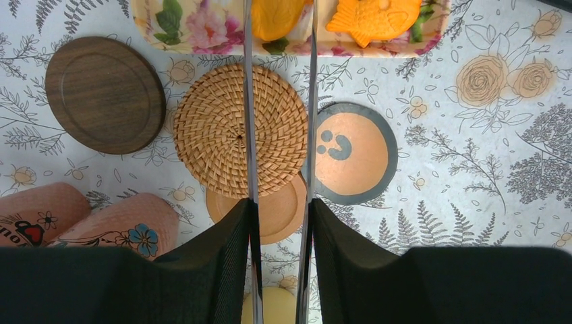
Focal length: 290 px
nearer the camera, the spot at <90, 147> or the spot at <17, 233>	The spot at <17, 233>.
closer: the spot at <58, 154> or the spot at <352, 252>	The spot at <352, 252>.
